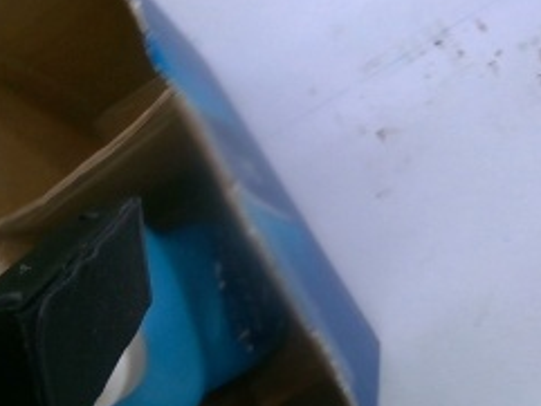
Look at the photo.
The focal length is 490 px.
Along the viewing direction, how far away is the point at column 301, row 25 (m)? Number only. 0.350
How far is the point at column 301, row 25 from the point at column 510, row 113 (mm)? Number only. 159
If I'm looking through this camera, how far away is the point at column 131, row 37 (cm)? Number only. 30.3
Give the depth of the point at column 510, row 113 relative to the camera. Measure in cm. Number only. 32.0
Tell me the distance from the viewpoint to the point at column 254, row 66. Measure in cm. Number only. 35.5
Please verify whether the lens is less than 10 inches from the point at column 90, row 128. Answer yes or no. No
